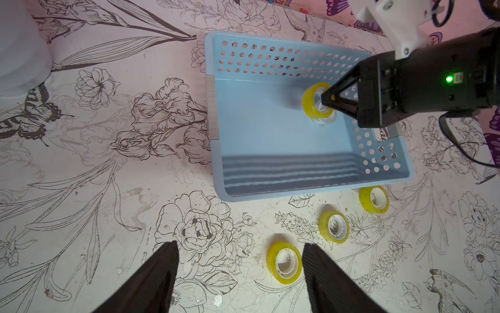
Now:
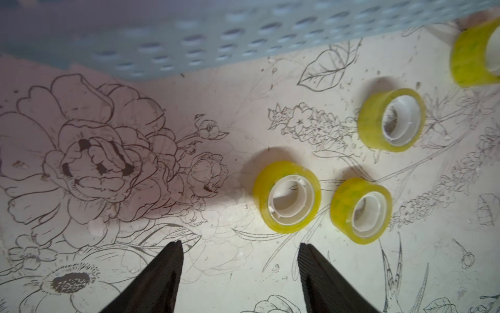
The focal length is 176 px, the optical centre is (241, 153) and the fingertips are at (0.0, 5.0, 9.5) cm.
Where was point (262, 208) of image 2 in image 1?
[272, 266]
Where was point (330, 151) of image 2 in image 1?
[306, 239]
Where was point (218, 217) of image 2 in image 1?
[247, 271]
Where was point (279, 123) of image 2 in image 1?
[280, 221]
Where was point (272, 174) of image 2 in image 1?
[277, 247]
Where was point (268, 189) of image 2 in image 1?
[275, 255]
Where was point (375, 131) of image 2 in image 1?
[325, 230]
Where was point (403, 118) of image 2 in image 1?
[340, 225]
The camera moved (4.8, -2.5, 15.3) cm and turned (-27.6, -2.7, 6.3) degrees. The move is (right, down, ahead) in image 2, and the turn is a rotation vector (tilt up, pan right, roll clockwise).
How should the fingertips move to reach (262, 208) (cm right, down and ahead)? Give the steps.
In image 1: (272, 266)
Lens distortion: small, but non-square pixels can throw off triangulation
Depth ≈ 12.2 cm
Right of the camera ≈ 1.4 cm
Down from the camera ≈ 3.6 cm
Offset = (right, down, depth) - fingertips = (1.4, 3.6, 12.2) - (0.0, 5.0, 9.5) = (1.4, -1.4, 2.7) cm
Is that point where the fingertips would close? no
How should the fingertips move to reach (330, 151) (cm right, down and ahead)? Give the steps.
In image 1: (306, 239)
Lens distortion: small
Without the rotation = (306, 239) rotated by (27.6, 2.7, -6.3) degrees = (313, 142)
Disparity in x = 313 - 330 = -17 px
Pixels from centre = 313 - 241 = 72 px
Depth = (focal length * move right - pixels from centre * move ahead) / disparity = (176 * 4.8 - 72 * 15.3) / (-17) = (844.8 - 1101.6) / (-17) = -256.8 / (-17) = 15.1 cm
Right of the camera = (x - centre x) * depth / focal length = (330 - 241) * 15.1 / 176 = 7.6 cm
Down from the camera = (y - centre y) * depth / focal length = (151 - 153) * 15.1 / 176 = -0.2 cm
Offset = (right, down, depth) - fingertips = (7.6, -0.2, 15.1) - (0.0, 5.0, 9.5) = (7.6, -5.2, 5.6) cm
Is that point where the fingertips would close? no
